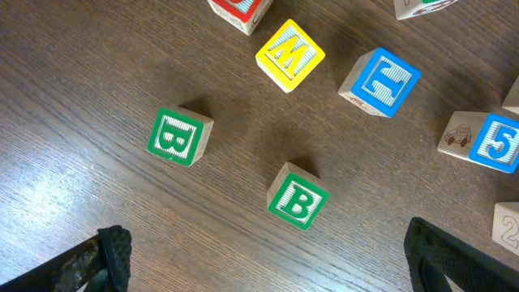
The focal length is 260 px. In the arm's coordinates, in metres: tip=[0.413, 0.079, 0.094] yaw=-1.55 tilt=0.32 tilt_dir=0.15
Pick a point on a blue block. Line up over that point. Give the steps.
Blue block: pixel (495, 151)
Spot straight below the gripper: (264, 172)
Gap right in the image ≈ 0.139 m
Gap up in the image ≈ 0.025 m
Image right, in the arm's axes = (cos(yaw), sin(yaw)) = (cos(-1.55), sin(-1.55)) = (0.021, -1.000)
Image up, in the arm's axes = (-sin(yaw), cos(yaw)) = (1.000, 0.021)
Move = gap right × image right + gap up × image up = 0.139 × (0.021, -1.000) + 0.025 × (1.000, 0.021) = (0.028, -0.138) m
Target = tip + move = (0.413, 0.079) + (0.028, -0.138) = (0.441, -0.059) m
Distance to move = √(0.028² + (-0.138)²) = 0.141 m
Lined up already (within 0.02 m)? 0.141 ≥ 0.02, so no
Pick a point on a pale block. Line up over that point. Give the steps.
Pale block: pixel (505, 229)
Spot straight below the gripper: (264, 172)
Gap right in the image ≈ 0.172 m
Gap up in the image ≈ -0.035 m
Image right, in the arm's axes = (cos(yaw), sin(yaw)) = (cos(-1.55), sin(-1.55)) = (0.021, -1.000)
Image up, in the arm's axes = (-sin(yaw), cos(yaw)) = (1.000, 0.021)
Move = gap right × image right + gap up × image up = 0.172 × (0.021, -1.000) + (-0.035) × (1.000, 0.021) = (-0.031, -0.173) m
Target = tip + move = (0.413, 0.079) + (-0.031, -0.173) = (0.382, -0.094) m
Distance to move = √((-0.031)² + (-0.173)²) = 0.176 m
Lined up already (within 0.02 m)? 0.176 ≥ 0.02, so no
